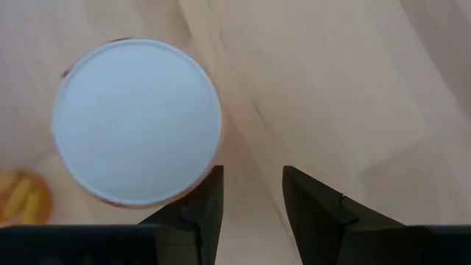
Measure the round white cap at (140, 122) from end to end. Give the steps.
Real size: about 4.6 cm
Edges: (53, 122), (221, 122)
Apparent size = 221 - 53 = 168 px
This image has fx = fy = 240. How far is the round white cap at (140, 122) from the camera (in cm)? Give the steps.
Distance from the camera = focal length * real size / apparent size = 240 * 4.6 / 168 = 6.6 cm
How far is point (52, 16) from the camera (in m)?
0.131
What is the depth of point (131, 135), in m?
0.066
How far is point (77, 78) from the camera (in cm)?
6.4
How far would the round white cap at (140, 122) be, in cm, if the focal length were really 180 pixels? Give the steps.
Distance from the camera = focal length * real size / apparent size = 180 * 4.6 / 168 = 4.9 cm
